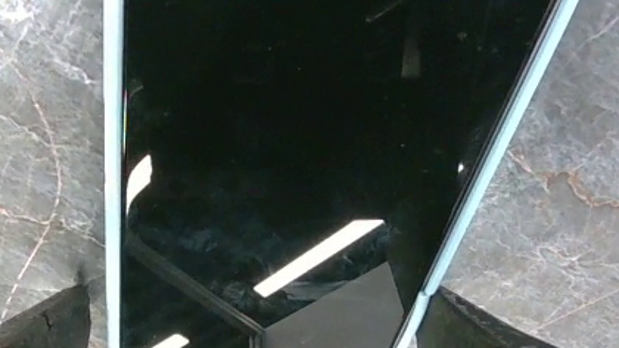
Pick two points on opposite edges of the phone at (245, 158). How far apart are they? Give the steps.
True size ~ 8.0 cm
Edges: (105, 158), (501, 158)
Size in pixels = 501 - 105 = 396 px
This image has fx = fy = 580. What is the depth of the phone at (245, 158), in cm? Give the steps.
Depth = focal length * true size / size in pixels = 580 * 8.0 / 396 = 11.7 cm
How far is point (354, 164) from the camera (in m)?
0.116
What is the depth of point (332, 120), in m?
0.110
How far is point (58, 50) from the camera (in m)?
0.111
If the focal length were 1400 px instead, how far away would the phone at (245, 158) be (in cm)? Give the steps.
Depth = focal length * true size / size in pixels = 1400 * 8.0 / 396 = 28.3 cm
